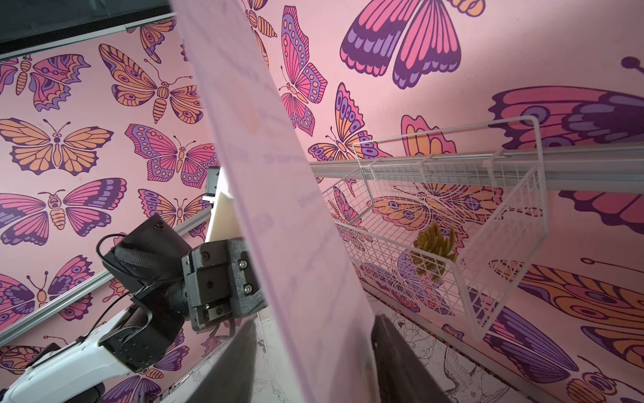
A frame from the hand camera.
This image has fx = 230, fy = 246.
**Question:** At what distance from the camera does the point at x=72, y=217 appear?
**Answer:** 63.6 centimetres

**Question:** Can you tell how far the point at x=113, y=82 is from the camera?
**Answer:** 65.1 centimetres

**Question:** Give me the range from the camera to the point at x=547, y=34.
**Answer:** 21.5 centimetres

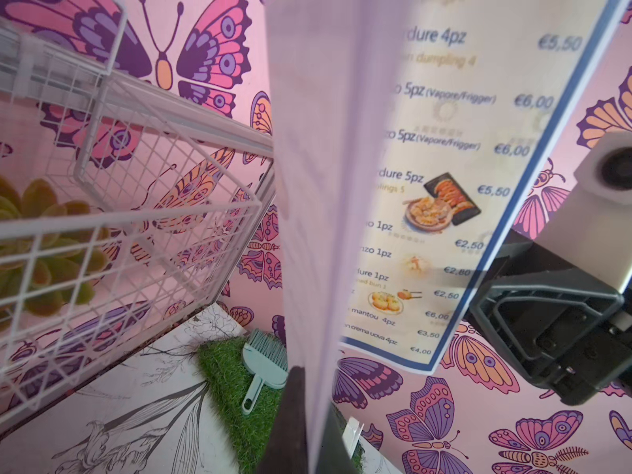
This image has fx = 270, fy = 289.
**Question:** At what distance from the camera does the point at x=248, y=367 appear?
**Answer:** 54.0 centimetres

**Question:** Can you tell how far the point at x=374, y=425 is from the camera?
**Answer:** 64.5 centimetres

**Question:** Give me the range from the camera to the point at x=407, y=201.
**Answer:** 14.1 centimetres

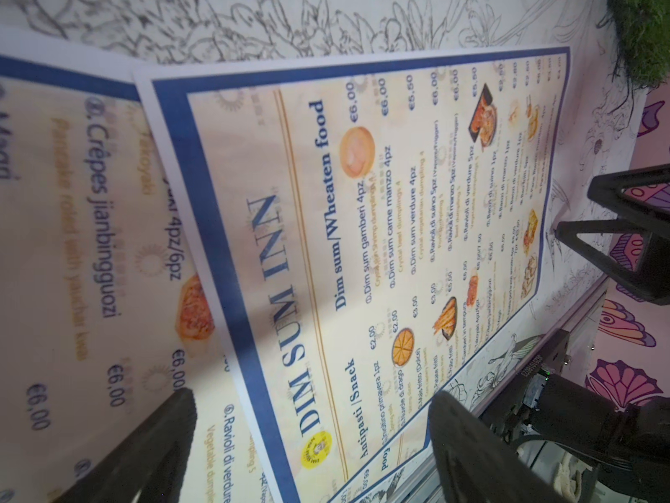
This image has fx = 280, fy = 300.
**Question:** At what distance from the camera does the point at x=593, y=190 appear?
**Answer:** 20.4 centimetres

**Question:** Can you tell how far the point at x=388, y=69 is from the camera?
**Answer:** 12.1 centimetres

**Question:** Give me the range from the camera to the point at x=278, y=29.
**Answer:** 9.0 centimetres

